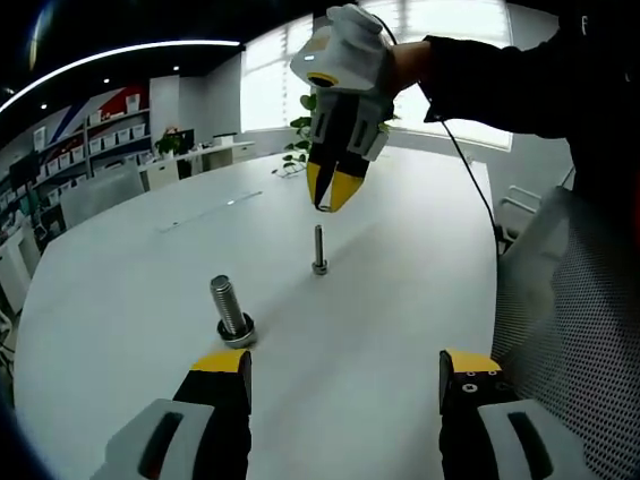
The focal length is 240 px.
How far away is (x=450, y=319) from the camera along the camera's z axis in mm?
210

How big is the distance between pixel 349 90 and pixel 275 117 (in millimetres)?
4034

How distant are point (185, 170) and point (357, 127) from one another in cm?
353.7

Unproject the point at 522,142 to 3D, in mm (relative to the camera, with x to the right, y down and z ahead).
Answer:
(1909, -978, 1538)

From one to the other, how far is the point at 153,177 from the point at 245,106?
250.6 centimetres

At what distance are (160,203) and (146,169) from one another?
2.27m

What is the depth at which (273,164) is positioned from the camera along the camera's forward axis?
1055mm

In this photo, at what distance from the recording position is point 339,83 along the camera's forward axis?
167mm

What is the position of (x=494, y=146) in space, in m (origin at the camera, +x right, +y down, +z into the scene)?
(1.705, -0.960, 1.789)

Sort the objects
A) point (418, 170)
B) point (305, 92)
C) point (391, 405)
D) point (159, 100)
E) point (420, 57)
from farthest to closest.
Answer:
point (159, 100) > point (305, 92) > point (418, 170) > point (420, 57) > point (391, 405)

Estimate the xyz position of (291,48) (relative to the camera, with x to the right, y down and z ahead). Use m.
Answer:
(-0.525, -3.109, 2.952)

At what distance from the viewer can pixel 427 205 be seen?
1.700 feet

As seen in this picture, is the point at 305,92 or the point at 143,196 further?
the point at 305,92

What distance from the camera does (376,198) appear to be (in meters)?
0.56

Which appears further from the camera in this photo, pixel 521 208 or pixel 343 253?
pixel 521 208

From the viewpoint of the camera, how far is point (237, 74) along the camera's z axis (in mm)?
3796

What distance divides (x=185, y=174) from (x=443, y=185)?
3.38 m

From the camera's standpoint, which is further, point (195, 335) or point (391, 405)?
point (195, 335)

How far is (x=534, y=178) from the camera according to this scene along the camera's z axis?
5.174ft

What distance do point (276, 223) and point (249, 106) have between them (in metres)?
4.42

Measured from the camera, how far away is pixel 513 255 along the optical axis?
0.875ft

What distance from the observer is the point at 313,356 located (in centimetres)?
18.7

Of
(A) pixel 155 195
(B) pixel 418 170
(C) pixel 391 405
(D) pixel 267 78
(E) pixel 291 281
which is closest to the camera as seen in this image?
(C) pixel 391 405
